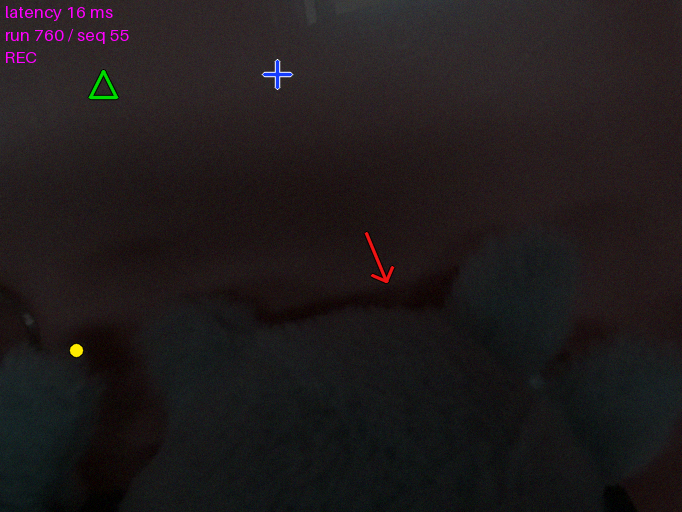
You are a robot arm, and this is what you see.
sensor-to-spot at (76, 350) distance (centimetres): 17.9
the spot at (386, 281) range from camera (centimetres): 16.7
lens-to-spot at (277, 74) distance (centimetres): 15.7
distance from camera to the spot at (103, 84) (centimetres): 16.1
